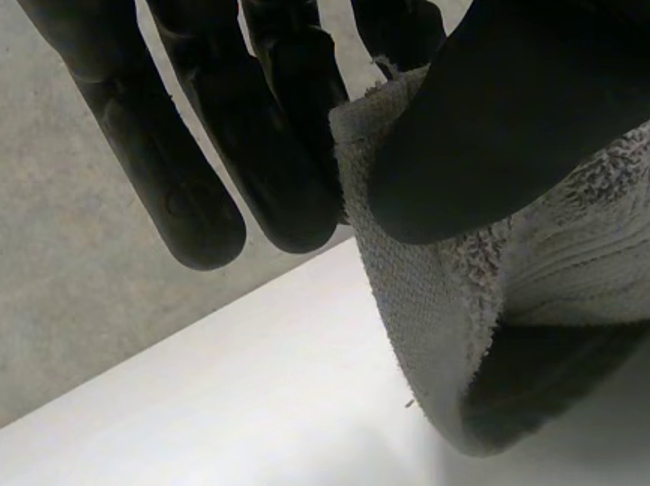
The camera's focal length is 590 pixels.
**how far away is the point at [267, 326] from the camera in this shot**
Roughly 0.602 m

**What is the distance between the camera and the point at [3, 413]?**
Roughly 0.646 m

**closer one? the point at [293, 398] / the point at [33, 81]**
The point at [293, 398]

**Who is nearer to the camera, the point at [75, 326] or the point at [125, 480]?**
The point at [125, 480]

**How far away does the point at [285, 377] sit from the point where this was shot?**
Roughly 0.511 m

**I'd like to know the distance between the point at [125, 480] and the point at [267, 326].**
Roughly 0.196 m

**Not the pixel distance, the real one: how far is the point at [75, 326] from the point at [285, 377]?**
Roughly 0.276 m

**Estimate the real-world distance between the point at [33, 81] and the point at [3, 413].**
Roughly 0.350 m

